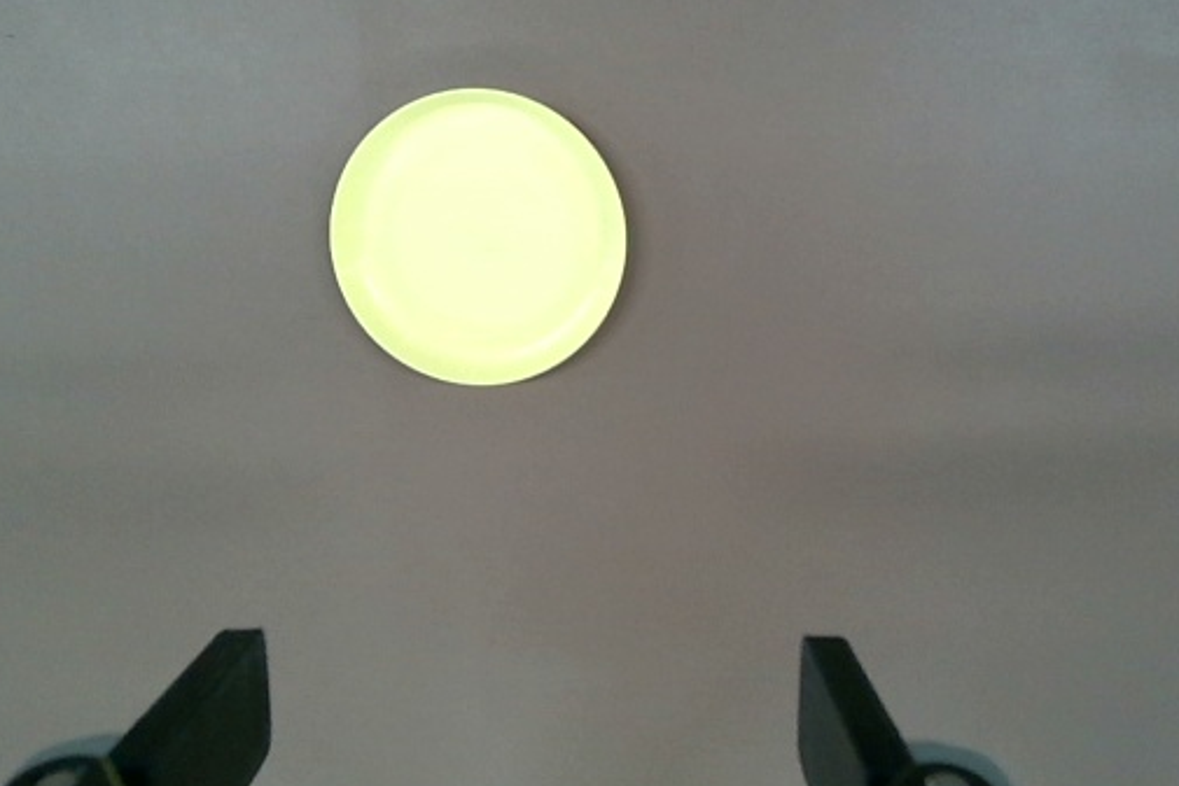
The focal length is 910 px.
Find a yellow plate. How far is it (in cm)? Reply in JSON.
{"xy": [477, 239], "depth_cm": 57.7}
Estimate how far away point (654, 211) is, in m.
0.576
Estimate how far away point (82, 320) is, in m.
0.599
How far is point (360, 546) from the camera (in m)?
0.624
